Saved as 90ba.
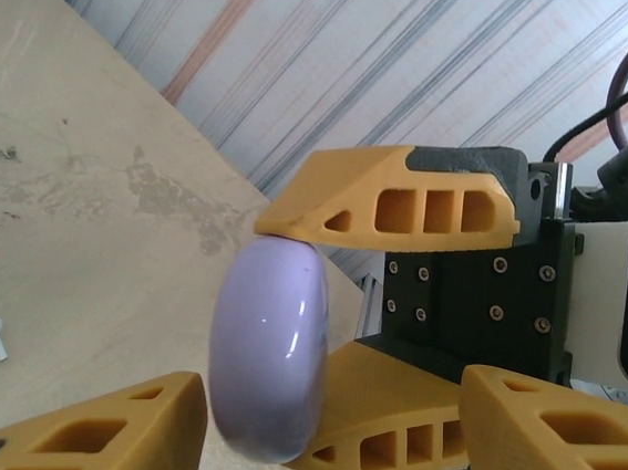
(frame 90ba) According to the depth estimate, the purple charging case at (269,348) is 8 cm from the camera.
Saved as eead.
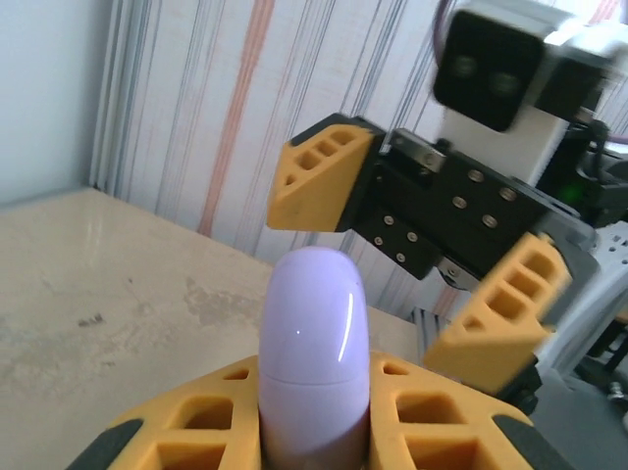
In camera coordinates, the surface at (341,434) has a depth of 6 cm.
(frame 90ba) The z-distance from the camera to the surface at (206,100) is 75 cm.
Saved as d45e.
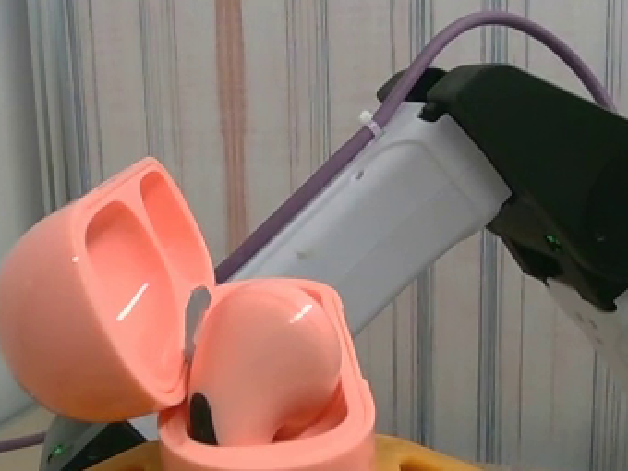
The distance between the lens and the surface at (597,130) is 30 cm.
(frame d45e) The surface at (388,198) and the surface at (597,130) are 9 cm apart.
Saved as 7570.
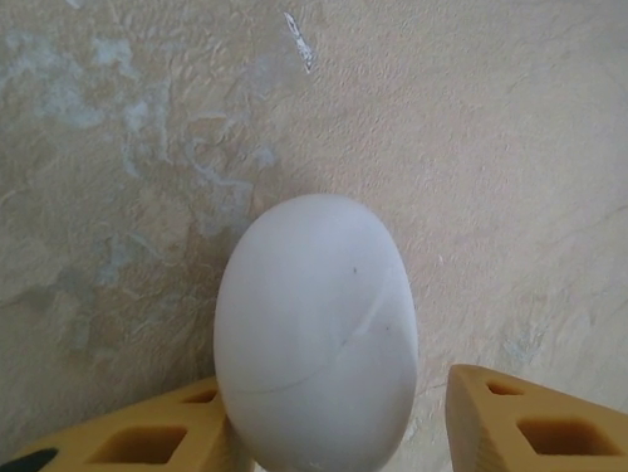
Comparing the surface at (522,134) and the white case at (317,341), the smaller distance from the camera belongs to the white case at (317,341).
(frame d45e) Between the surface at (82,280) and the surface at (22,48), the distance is 100 cm.
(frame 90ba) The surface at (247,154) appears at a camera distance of 77 cm.
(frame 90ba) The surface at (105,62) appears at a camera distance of 63 cm.
